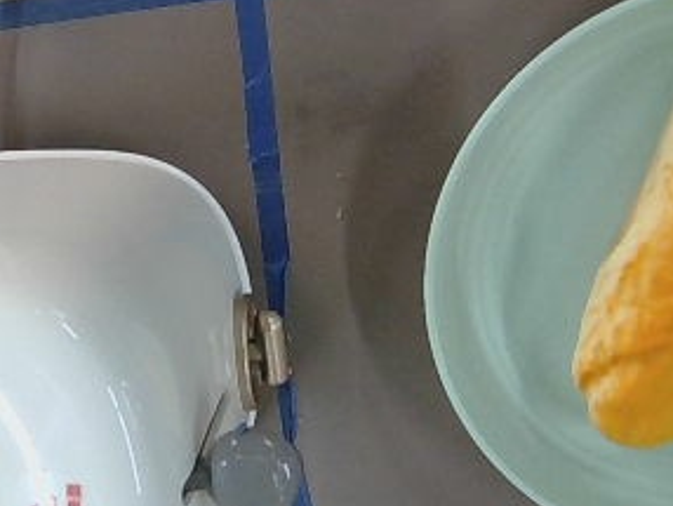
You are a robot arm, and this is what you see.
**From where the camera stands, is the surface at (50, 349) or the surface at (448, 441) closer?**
Should be the surface at (50, 349).

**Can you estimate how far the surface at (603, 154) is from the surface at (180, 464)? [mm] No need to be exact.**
approx 193 mm

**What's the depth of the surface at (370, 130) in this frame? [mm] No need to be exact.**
Estimated at 388 mm.

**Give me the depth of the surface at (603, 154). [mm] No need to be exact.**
The camera is 382 mm from the surface at (603, 154).

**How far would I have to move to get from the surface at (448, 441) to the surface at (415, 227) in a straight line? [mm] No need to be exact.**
83 mm

